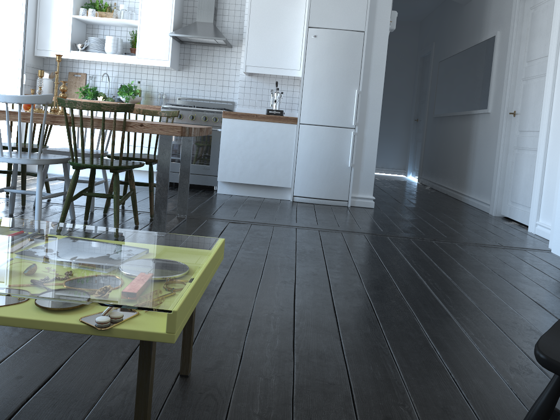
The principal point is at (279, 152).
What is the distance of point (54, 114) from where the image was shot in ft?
10.6

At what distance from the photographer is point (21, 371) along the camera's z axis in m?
1.38

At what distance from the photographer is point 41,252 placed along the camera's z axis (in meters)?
6.75

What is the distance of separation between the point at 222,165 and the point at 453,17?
4.66m

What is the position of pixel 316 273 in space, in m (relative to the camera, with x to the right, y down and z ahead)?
(0.20, 0.65, 2.59)

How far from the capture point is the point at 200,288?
115cm

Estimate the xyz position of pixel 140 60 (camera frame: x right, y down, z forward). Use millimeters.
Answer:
(-1586, -1050, 5489)

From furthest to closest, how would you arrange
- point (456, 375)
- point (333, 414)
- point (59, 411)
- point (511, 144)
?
point (511, 144)
point (456, 375)
point (333, 414)
point (59, 411)

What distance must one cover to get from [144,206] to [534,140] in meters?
3.71

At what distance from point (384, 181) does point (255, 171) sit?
145 inches

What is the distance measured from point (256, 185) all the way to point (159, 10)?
2.28 metres

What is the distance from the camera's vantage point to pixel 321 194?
4.99 metres

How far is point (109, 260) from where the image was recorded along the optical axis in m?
7.23

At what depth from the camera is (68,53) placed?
5.52m

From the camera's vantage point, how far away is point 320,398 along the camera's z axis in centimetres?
138

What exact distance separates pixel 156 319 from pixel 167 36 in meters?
4.89

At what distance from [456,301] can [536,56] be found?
11.3 ft

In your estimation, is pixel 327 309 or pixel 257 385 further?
pixel 327 309

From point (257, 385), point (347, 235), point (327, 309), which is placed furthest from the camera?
point (347, 235)

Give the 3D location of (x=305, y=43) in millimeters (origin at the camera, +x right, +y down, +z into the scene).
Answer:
(261, -1121, 4946)

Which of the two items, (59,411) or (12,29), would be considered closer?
(59,411)

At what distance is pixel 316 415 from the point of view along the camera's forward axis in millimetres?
1297

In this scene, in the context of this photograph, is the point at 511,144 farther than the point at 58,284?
No
